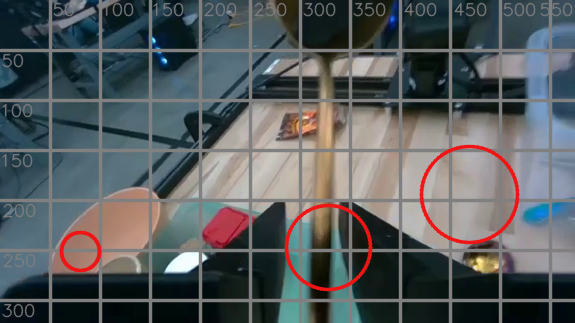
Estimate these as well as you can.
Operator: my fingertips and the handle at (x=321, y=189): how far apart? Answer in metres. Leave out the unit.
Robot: 0.016
